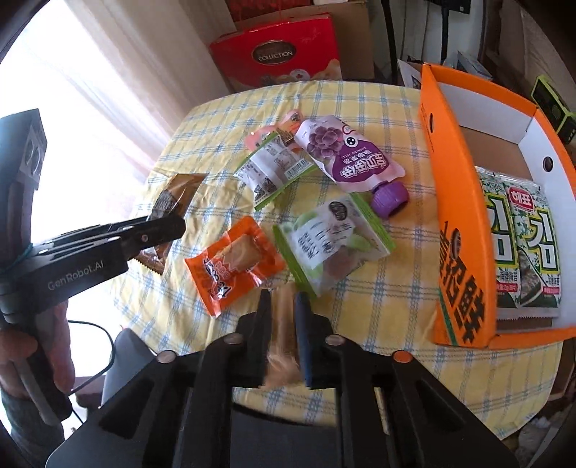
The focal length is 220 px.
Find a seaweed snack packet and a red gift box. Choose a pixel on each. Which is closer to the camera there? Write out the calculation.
Seaweed snack packet: at (331, 239), depth ≈ 15.0 cm
Red gift box: at (297, 49), depth ≈ 39.6 cm
Compare the depths: 15.0 < 39.6
Answer: seaweed snack packet
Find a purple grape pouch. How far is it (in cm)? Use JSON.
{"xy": [342, 153], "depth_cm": 18.1}
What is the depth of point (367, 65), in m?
0.457
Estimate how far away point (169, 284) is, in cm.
20.4
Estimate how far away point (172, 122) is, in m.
0.342
